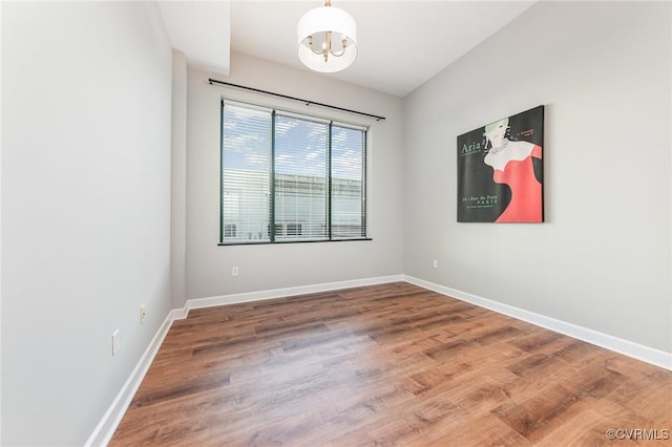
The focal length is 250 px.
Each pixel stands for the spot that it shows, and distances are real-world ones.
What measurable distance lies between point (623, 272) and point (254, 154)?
13.1ft

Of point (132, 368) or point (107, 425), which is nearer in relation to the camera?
point (107, 425)

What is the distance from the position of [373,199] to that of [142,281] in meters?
3.29

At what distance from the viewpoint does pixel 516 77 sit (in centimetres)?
283

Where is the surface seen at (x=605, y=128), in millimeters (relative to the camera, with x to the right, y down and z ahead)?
(2287, -807, 2164)

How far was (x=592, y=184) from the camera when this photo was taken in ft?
7.32

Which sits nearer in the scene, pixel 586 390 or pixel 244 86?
pixel 586 390

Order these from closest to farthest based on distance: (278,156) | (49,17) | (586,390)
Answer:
(49,17) → (586,390) → (278,156)

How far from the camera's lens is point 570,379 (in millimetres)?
1727

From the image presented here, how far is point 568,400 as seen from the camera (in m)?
1.52

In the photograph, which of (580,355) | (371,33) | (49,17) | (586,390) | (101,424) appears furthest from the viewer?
(371,33)

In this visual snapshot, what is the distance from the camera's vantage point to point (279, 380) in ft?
5.62

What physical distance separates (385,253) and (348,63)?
307 cm

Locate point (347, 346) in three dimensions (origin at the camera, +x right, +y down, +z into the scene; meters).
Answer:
(0.09, 1.05, 2.17)

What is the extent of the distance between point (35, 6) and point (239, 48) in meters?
2.91

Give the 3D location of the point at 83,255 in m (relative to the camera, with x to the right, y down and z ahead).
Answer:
(-1.09, 0.14, 1.10)

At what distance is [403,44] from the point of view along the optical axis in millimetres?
3221

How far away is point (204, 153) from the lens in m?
3.17

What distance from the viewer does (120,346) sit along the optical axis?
57.2 inches

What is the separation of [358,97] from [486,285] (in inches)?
132

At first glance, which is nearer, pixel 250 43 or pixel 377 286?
pixel 250 43

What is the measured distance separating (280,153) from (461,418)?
11.2ft

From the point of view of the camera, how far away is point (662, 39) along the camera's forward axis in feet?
6.19
